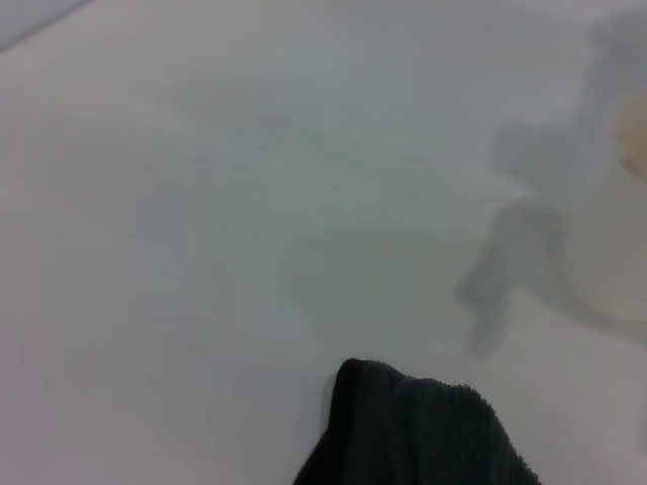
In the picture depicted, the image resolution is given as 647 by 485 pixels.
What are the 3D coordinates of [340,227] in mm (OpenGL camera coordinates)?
(11, 8, -298)

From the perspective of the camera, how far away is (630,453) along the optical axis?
0.234 metres

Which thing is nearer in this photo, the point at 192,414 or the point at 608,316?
the point at 192,414

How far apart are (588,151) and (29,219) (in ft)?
0.968

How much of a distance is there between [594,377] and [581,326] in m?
0.025

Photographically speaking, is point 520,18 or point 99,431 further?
point 520,18

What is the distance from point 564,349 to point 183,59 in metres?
0.272

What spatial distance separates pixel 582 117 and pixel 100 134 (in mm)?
276

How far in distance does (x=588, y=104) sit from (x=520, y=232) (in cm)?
12.6

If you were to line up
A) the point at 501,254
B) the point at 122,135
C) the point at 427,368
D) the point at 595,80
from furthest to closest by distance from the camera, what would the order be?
the point at 595,80 → the point at 122,135 → the point at 501,254 → the point at 427,368

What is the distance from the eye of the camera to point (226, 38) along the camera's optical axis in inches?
15.74

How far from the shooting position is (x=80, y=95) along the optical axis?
351 millimetres

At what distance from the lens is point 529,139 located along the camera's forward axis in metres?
0.352

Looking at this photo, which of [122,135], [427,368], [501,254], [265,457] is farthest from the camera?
[122,135]

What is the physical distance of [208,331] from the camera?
0.839 ft

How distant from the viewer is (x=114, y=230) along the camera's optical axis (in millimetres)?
288

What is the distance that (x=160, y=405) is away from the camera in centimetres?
23.3

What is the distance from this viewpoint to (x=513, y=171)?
33.4 centimetres

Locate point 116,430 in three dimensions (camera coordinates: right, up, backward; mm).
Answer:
(-73, -68, -226)

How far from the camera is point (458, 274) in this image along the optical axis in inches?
11.20

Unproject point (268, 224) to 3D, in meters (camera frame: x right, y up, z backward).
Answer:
(-0.023, 0.010, -0.297)

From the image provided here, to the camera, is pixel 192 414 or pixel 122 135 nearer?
pixel 192 414

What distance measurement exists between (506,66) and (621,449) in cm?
25.4
